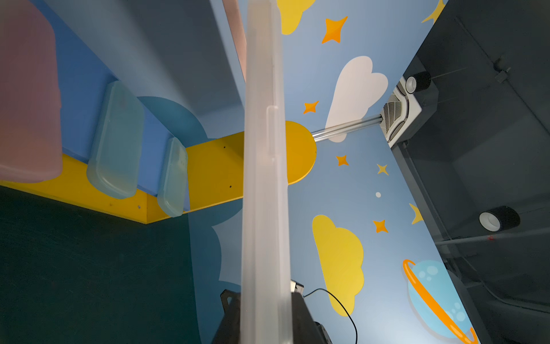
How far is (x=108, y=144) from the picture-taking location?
301 mm

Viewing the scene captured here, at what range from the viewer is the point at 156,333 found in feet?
1.69

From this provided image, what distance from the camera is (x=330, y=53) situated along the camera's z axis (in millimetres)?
551

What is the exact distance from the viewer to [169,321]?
574 mm

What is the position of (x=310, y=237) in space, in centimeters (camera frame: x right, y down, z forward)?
(16.3, 19.6, 80.0)

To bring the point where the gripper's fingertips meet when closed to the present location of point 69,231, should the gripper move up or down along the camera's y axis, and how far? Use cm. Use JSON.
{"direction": "down", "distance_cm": 2.7}

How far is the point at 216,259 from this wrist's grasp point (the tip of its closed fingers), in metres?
0.79

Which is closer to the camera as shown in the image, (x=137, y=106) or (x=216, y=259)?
(x=137, y=106)

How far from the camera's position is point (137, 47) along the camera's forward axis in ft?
1.40

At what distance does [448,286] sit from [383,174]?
1.430 feet

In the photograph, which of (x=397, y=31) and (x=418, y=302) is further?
(x=418, y=302)

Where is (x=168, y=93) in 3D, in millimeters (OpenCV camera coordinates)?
(-294, -250, 550)

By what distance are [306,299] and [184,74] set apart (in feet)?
2.65

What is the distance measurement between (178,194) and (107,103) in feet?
0.71

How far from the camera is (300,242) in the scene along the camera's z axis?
79.9 centimetres

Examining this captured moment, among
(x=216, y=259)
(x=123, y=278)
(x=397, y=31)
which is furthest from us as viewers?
(x=216, y=259)

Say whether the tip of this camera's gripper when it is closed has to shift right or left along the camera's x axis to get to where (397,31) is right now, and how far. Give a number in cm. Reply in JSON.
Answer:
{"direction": "right", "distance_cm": 34.8}

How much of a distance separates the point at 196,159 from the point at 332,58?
0.50 meters

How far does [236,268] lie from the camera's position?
0.81m

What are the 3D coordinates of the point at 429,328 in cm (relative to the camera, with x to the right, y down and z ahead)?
(54.8, 45.4, 66.2)

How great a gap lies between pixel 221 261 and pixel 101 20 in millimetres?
753

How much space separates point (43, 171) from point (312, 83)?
2.123 ft

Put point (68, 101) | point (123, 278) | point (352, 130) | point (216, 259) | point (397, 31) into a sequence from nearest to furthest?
point (68, 101), point (123, 278), point (397, 31), point (216, 259), point (352, 130)

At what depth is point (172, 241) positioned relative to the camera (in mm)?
682

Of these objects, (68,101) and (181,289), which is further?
(181,289)

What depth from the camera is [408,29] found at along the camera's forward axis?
1.751 ft

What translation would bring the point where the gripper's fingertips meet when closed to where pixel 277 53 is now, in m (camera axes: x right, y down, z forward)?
(0.003, -0.114, 0.002)
